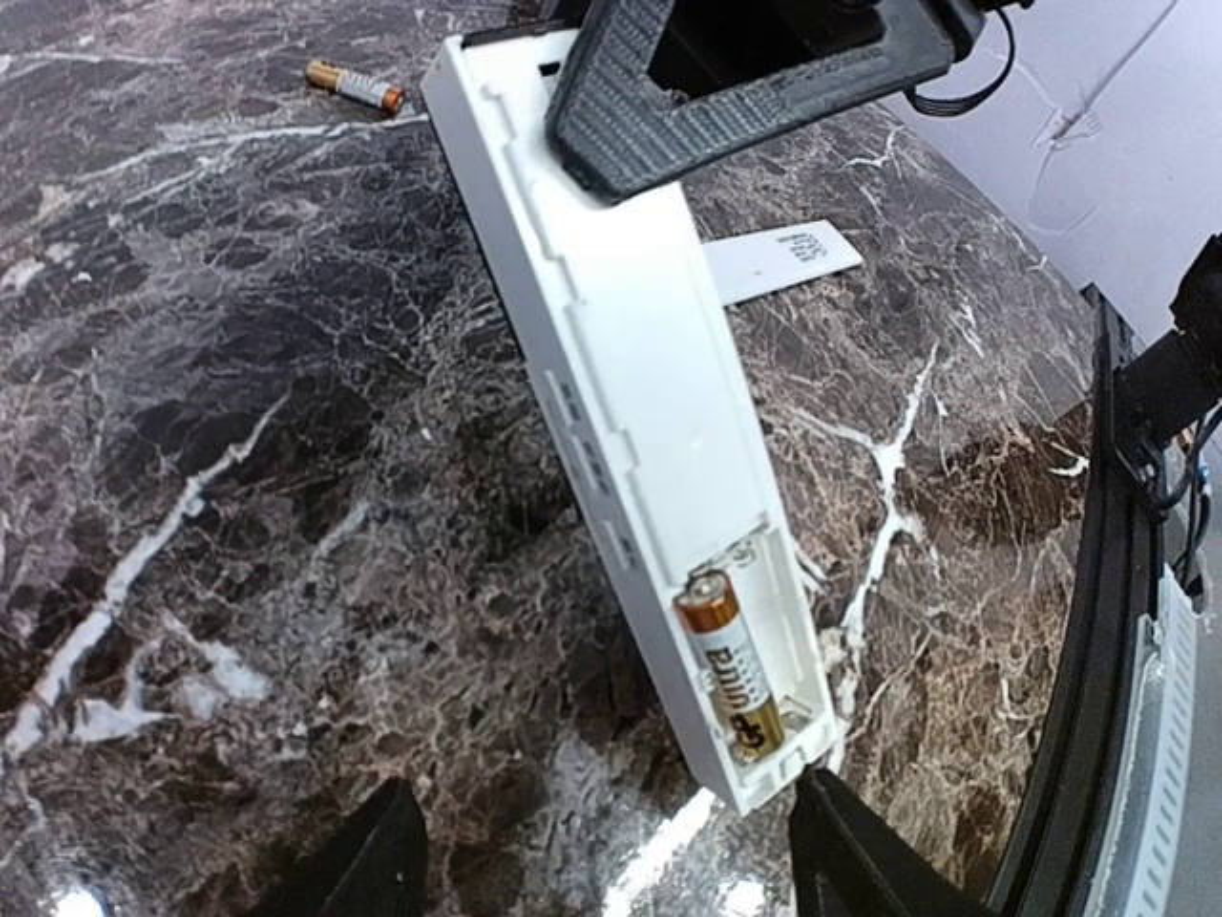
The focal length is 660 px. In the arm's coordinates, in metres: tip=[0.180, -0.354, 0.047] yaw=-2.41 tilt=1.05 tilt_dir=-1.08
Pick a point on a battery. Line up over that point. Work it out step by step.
Battery: pixel (711, 610)
Going straight down, the gripper lands at: (537, 817)
Offset right in the image ≈ 0.013 m
Offset up in the image ≈ 0.030 m
Image right, in the arm's axes = (cos(yaw), sin(yaw)) = (cos(-2.41), sin(-2.41)) = (-0.744, -0.668)
Image up, in the arm's axes = (-sin(yaw), cos(yaw)) = (0.668, -0.744)
Move = offset right × image right + offset up × image up = 0.013 × (-0.744, -0.668) + 0.030 × (0.668, -0.744) = (0.010, -0.031) m
New position = tip + move = (0.180, -0.354) + (0.010, -0.031) = (0.190, -0.385) m
Length of the move = √(0.010² + (-0.031)²) = 0.033 m
Lined up before moving (within 0.02 m)? 0.033 ≥ 0.02, so no
